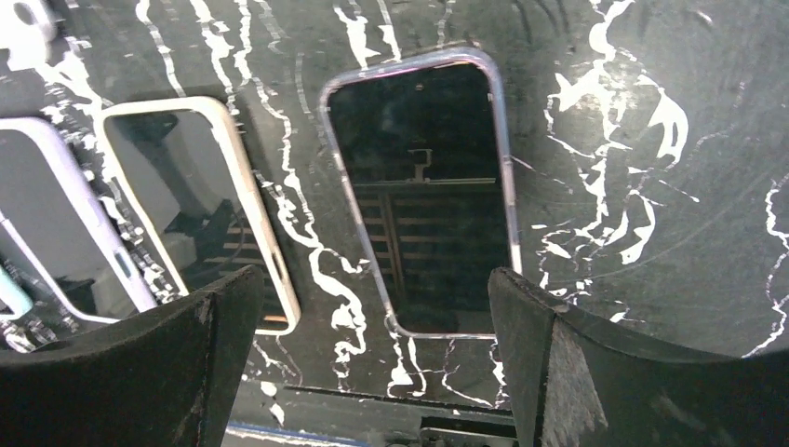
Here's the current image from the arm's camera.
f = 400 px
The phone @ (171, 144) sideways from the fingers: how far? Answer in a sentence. To line the gripper up with the phone @ (171, 144), it needs to move 0.105 metres to the left.
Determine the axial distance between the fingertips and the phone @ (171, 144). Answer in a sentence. Along the gripper's pointing direction, the phone @ (171, 144) lies ahead of the fingertips by 0.083 metres.
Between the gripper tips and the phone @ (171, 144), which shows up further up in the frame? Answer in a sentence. In the frame, the phone @ (171, 144) appears further up.
